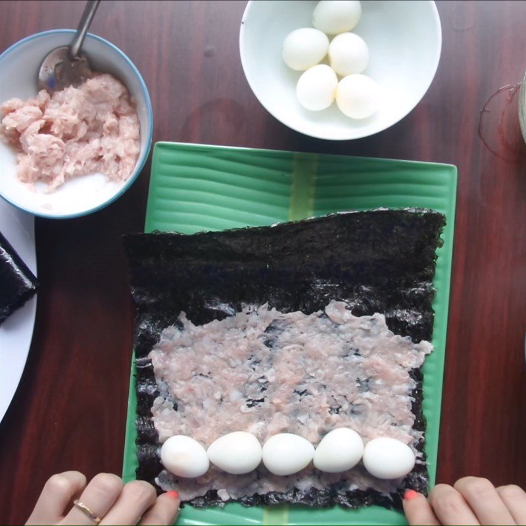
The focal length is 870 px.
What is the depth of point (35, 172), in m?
0.555
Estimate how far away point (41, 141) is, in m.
0.549
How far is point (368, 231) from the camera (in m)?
0.558
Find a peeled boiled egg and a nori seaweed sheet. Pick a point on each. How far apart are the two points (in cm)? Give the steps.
Peeled boiled egg: at (235, 452), depth: about 54.0 cm
Nori seaweed sheet: at (288, 285), depth: about 56.7 cm
Offset across the image: about 10.9 cm
Depth offset = 56.7 - 54.0 = 2.7 cm
Total distance = sqrt(offset across the image^2 + depth offset^2) = sqrt(10.9^2 + 2.7^2) = 11.2 cm
